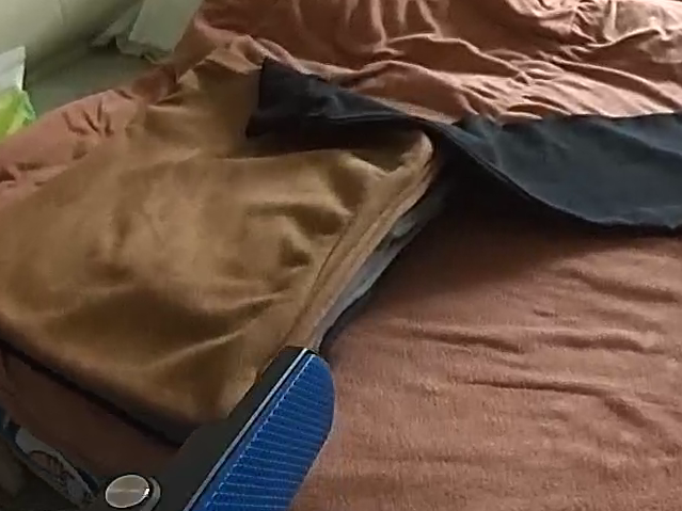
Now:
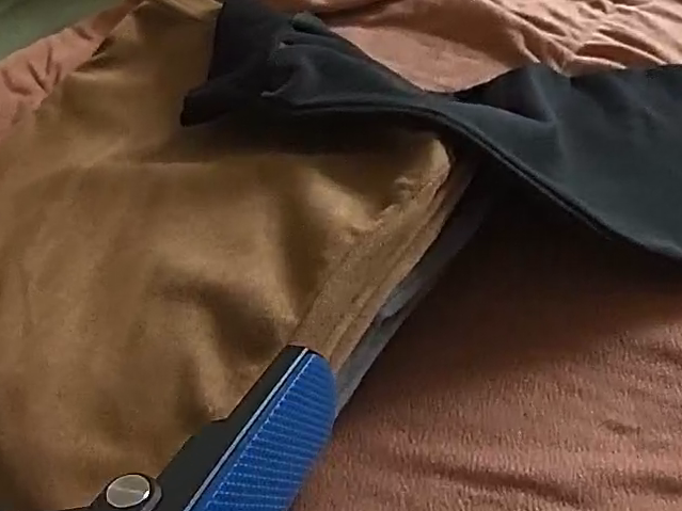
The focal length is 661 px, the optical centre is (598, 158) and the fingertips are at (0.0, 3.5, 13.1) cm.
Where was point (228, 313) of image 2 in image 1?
[307, 216]
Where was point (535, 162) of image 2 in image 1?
[482, 159]
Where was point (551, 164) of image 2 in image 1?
[494, 163]
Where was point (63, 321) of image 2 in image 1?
[184, 233]
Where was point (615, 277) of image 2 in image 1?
[537, 233]
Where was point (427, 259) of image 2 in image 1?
[420, 205]
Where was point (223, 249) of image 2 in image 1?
[296, 192]
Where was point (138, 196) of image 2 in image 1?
[221, 175]
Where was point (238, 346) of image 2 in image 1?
[316, 229]
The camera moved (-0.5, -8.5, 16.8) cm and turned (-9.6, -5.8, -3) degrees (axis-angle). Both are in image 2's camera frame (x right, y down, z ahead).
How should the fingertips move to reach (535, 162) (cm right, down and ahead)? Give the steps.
In image 1: (482, 159)
Lens distortion: small
Corrected for the turn = (482, 159) rotated by (9.6, 5.8, 3) degrees = (552, 43)
Disparity in y = 43 - 162 = -119 px
Pixels from centre = 43 - 158 = -115 px
Depth = (focal length * move down - pixels from centre * move ahead) / disparity = (661 * (-8.5) - (-115) * 16.8) / (-119) = (-5618.5 - (-1932)) / (-119) = -3686.5 / (-119) = 31.0 cm
Right of the camera = (x - centre x) * depth / focal length = (535 - 598) * 31.0 / 661 = -3.0 cm
Down from the camera = (y - centre y) * depth / focal length = (162 - 158) * 31.0 / 661 = 0.2 cm
From the fingertips = (right, down, depth) - fingertips = (-3.0, 0.2, 31.0) - (0.0, 3.5, 13.1) = (-3.0, -3.3, 17.9) cm
Would closing now pinch that exact spot? no
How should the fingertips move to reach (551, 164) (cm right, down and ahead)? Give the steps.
In image 1: (494, 163)
Lens distortion: small
Corrected for the turn = (494, 163) rotated by (9.6, 5.8, 3) degrees = (564, 48)
Disparity in y = 48 - 164 = -116 px
Pixels from centre = 48 - 158 = -110 px
Depth = (focal length * move down - pixels from centre * move ahead) / disparity = (661 * (-8.5) - (-110) * 16.8) / (-116) = (-5618.5 - (-1848)) / (-116) = -3770.5 / (-116) = 32.5 cm
Right of the camera = (x - centre x) * depth / focal length = (551 - 598) * 32.5 / 661 = -2.3 cm
Down from the camera = (y - centre y) * depth / focal length = (164 - 158) * 32.5 / 661 = 0.3 cm
From the fingertips = (right, down, depth) - fingertips = (-2.3, 0.3, 32.5) - (0.0, 3.5, 13.1) = (-2.3, -3.2, 19.4) cm
Would closing now pinch that exact spot? no
